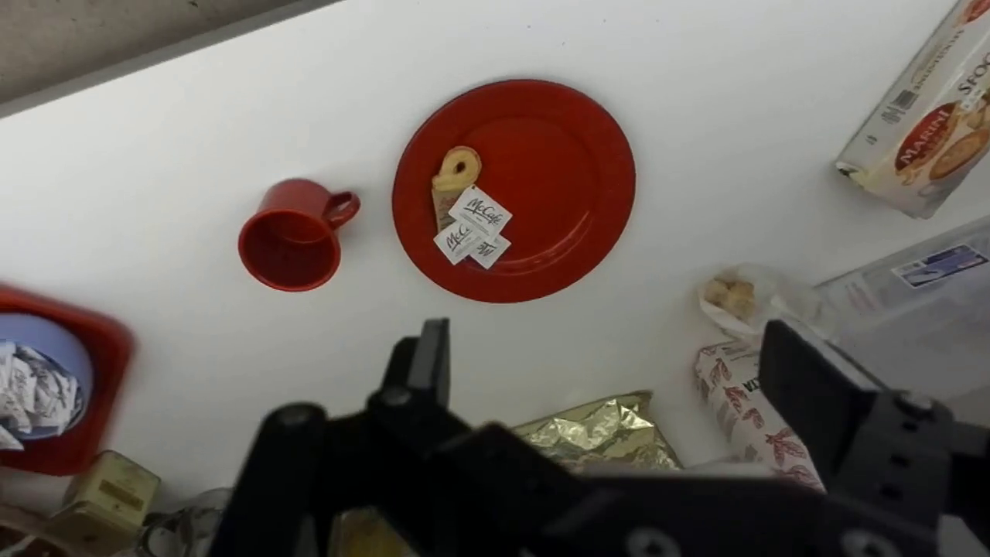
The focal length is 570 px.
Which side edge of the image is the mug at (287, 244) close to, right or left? left
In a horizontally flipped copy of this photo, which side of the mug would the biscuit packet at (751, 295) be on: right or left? left
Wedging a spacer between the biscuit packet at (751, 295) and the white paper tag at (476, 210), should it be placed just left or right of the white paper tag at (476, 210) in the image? right
